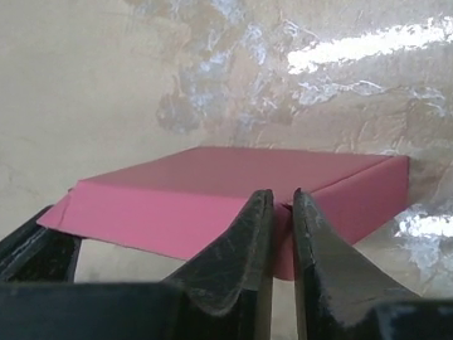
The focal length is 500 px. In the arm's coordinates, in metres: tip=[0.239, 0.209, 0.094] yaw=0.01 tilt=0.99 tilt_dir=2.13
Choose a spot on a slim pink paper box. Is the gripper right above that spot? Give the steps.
Slim pink paper box: at (167, 205)
Where the gripper would land: (349, 186)
Error right in the picture ≈ -0.053 m
Error up in the picture ≈ -0.007 m
Picture right, in the arm's axes = (cos(yaw), sin(yaw)) = (cos(0.01), sin(0.01)) = (1.000, 0.010)
Picture up, in the arm's axes = (-sin(yaw), cos(yaw)) = (-0.010, 1.000)
Move = error right × picture right + error up × picture up = -0.053 × (1.000, 0.010) + (-0.007) × (-0.010, 1.000) = (-0.053, -0.008) m
Goal = tip + move = (0.239, 0.209) + (-0.053, -0.008) = (0.186, 0.201) m
Distance to move = √((-0.053)² + (-0.008)²) = 0.054 m
Lined up (within 0.02 m)? 0.054 ≥ 0.02, so no
